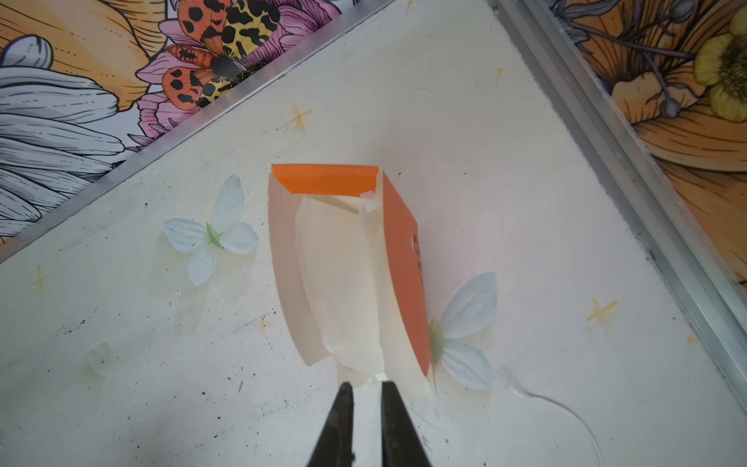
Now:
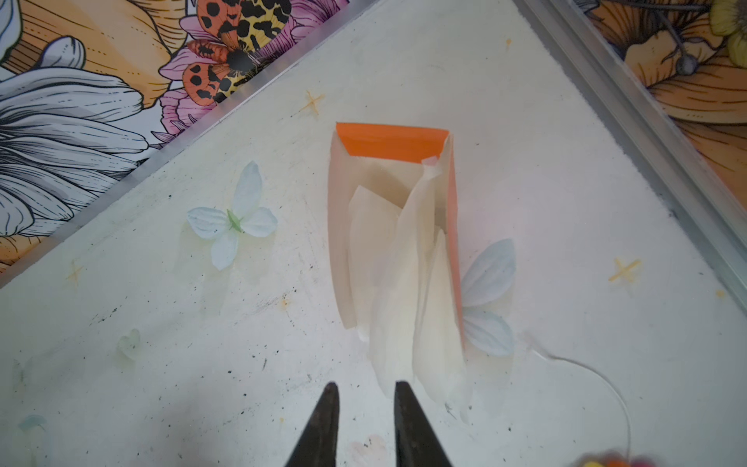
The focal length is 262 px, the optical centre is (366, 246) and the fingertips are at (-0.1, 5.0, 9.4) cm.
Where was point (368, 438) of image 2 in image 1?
out of view
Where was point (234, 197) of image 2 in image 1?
[214, 210]
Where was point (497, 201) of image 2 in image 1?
[481, 232]
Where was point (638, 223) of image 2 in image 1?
[617, 264]
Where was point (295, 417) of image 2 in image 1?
[271, 443]
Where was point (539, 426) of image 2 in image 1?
[513, 462]
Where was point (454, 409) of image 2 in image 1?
[430, 442]
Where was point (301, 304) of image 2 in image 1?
[280, 327]
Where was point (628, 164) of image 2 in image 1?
[609, 205]
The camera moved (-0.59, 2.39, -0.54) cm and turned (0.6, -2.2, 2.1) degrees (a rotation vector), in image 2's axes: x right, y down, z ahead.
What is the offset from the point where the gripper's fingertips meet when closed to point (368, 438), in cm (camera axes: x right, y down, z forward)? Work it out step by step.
Match in image 1: out of view, so can't triangulate
Depth by eye ≈ 22.6 cm
Right of the camera ≈ 0.2 cm
Down from the camera ≈ 15.5 cm
From the fingertips = (right, down, depth) − fingertips = (0.2, 15.5, 22.6) − (-0.1, 5.0, 9.4) = (0.3, 10.5, 13.2) cm
If I closed now, would that point be between the fingertips? no
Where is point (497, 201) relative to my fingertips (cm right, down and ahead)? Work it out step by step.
Match in image 1: (481, 232)
Lens distortion: small
Without the rotation = (481, 232) rotated by (-0.6, 2.2, -2.1) degrees = (493, 230)
Disparity in y = 230 − 201 = 29 px
Pixels from centre = 230 − 246 = -16 px
Depth = (focal length × move down − pixels from centre × move ahead) ÷ disparity = (262 × 2.39 − (-16) × (-0.54)) ÷ 29 = (626.18 − 8.64) ÷ 29 = 617.54 ÷ 29 = 21.3 cm
Right of the camera ≈ 10.7 cm
Down from the camera ≈ -3.5 cm
From the fingertips = (right, down, depth) − fingertips = (10.7, -3.5, 21.3) − (-0.1, 5.0, 9.4) = (10.8, -8.5, 11.9) cm
If I closed now, would that point be between the fingertips? no
